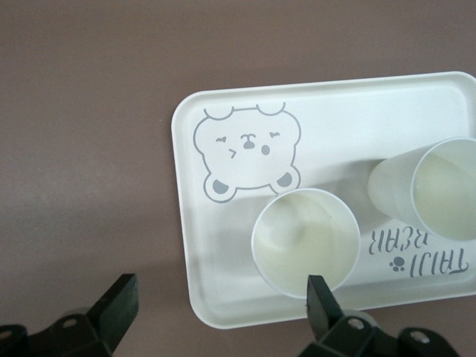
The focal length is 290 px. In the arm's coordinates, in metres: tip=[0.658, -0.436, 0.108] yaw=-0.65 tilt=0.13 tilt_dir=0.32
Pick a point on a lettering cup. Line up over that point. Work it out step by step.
Lettering cup: pixel (434, 186)
Spot straight below the gripper: (221, 249)
Error right in the image: about 0.203 m
Error up in the image: about 0.057 m
Image right, in the arm's axes = (cos(yaw), sin(yaw)) = (cos(-0.65), sin(-0.65)) = (0.796, -0.605)
Image up, in the arm's axes = (-sin(yaw), cos(yaw)) = (0.605, 0.796)
Move = error right * image right + error up * image up = 0.203 * (0.796, -0.605) + 0.057 * (0.605, 0.796) = (0.196, -0.077) m
New position = tip + move = (0.658, -0.436) + (0.196, -0.077) = (0.854, -0.513) m
Distance to move = sqrt(0.196^2 + (-0.077)^2) = 0.211 m
Lined up to begin with (within 0.02 m)? 0.211 >= 0.02, so no
